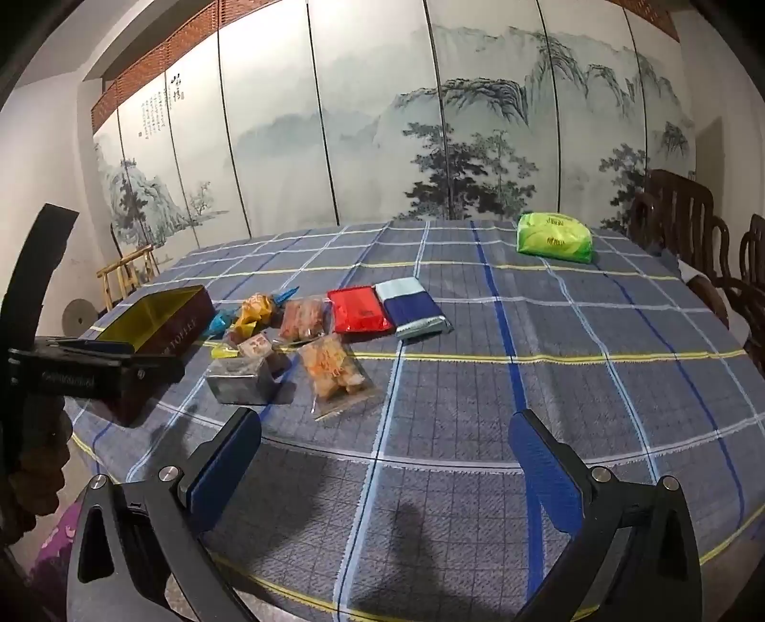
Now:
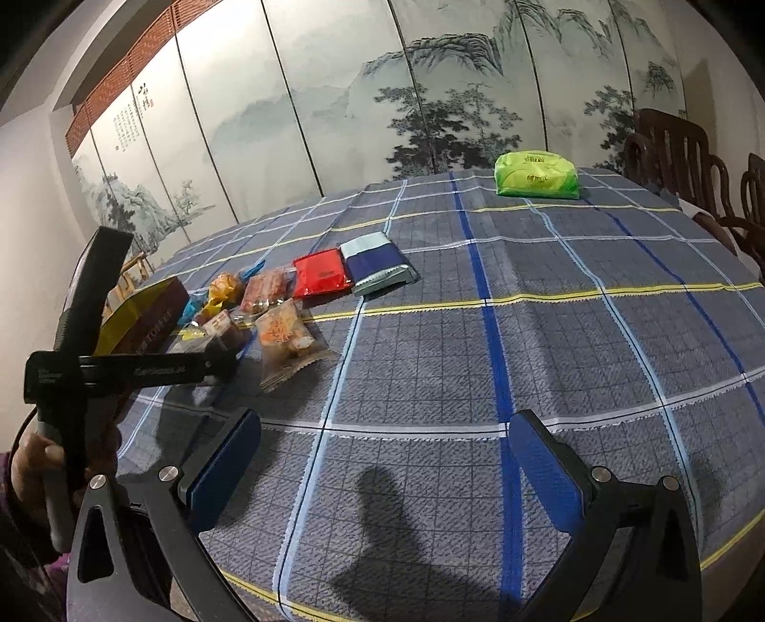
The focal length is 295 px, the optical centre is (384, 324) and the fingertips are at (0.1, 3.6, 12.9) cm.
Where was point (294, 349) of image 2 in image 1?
[345, 384]
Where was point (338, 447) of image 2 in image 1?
[391, 475]
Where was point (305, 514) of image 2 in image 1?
[364, 532]
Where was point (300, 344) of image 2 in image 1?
[351, 380]
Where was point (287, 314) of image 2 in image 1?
[333, 348]
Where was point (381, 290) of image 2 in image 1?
[419, 336]
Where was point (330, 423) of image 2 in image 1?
[382, 454]
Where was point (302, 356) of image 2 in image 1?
[353, 392]
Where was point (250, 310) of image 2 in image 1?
[289, 337]
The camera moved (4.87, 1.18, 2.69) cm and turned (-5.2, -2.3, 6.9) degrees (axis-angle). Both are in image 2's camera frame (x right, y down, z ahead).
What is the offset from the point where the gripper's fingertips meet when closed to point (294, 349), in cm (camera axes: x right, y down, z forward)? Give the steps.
Same point in image 1: (345, 384)
Lens distortion: small
Without the rotation = (345, 384) rotated by (5.2, 2.3, -6.9) degrees = (363, 360)
Shift in x = 363 - 294 = 69 px
Pixels from centre = 363 - 384 = -21 px
Depth = (focal length · move right - pixels from centre · move ahead) / shift = (295 · 4.87 - (-21) · 2.69) / 69 = (1436.65 - (-56.49)) / 69 = 1493.14 / 69 = 21.6 cm
Right of the camera ≈ -6.8 cm
Down from the camera ≈ 1.9 cm
Offset = (right, down, depth) - fingertips = (-6.8, 1.9, 21.6) - (0.1, 3.6, 12.9) = (-6.9, -1.7, 8.7) cm
If I closed now, would that point be between the fingertips? no
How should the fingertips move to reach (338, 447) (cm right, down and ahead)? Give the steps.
Same point in image 1: (391, 475)
Lens distortion: too large to triangulate
Estimated depth ≈ 15.4 cm
Right of the camera ≈ -2.6 cm
Down from the camera ≈ 6.9 cm
Offset = (right, down, depth) - fingertips = (-2.6, 6.9, 15.4) - (0.1, 3.6, 12.9) = (-2.7, 3.3, 2.5) cm
If I closed now, would that point be between the fingertips? no
